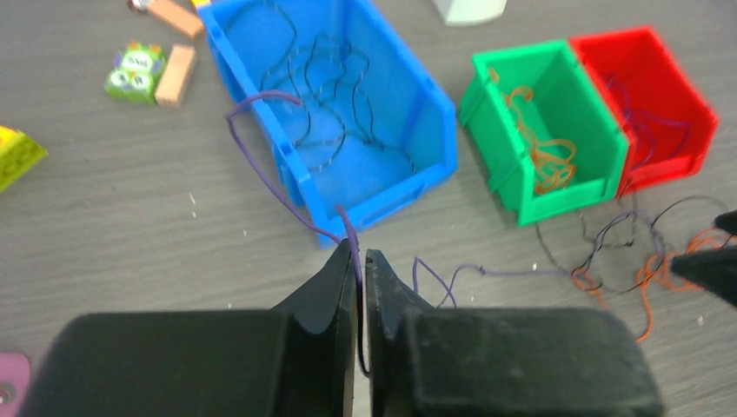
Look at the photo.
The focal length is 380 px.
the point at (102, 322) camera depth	0.034 m
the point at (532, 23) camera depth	0.534 m
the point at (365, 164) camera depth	0.419 m
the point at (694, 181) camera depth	0.463 m
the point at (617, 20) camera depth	0.555 m
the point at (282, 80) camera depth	0.443 m
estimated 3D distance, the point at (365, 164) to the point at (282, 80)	0.145 m
